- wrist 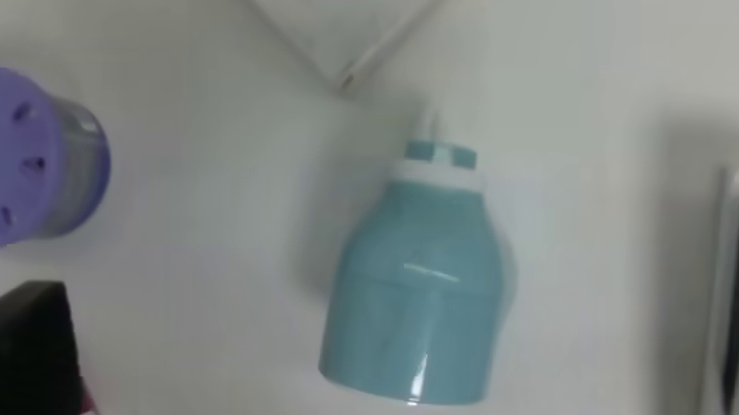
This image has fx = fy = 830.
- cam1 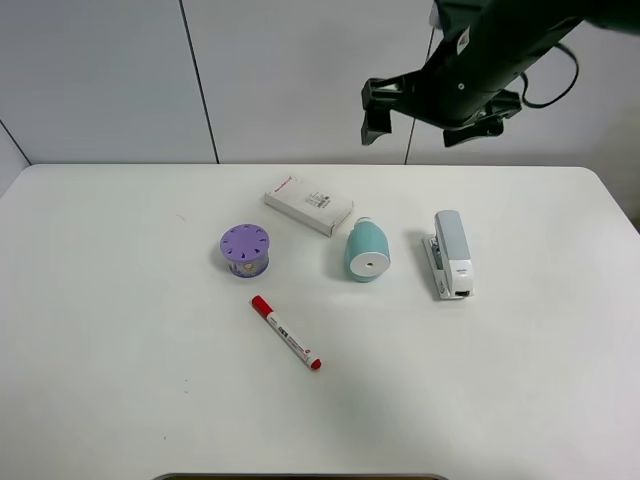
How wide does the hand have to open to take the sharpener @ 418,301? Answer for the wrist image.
Approximately 5.6 centimeters.
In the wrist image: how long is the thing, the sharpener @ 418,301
Around 8.9 centimeters, longest side.
